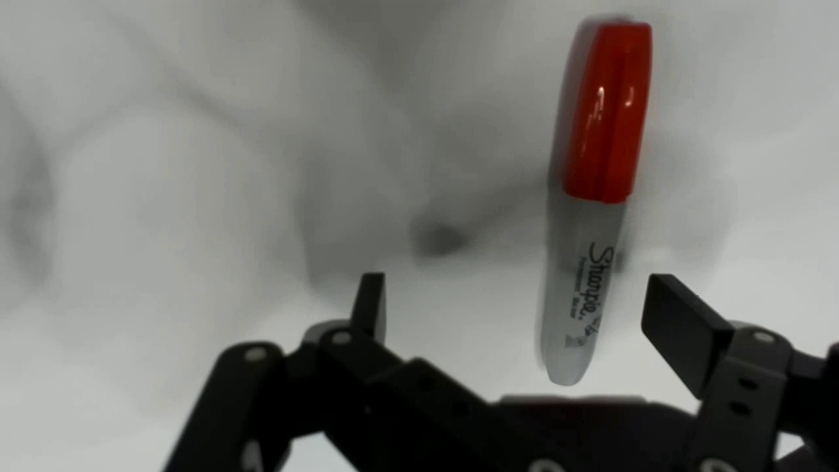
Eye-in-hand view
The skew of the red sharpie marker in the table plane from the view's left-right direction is 89°.
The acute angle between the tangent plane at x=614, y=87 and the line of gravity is 67°.
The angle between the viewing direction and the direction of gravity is 30°.
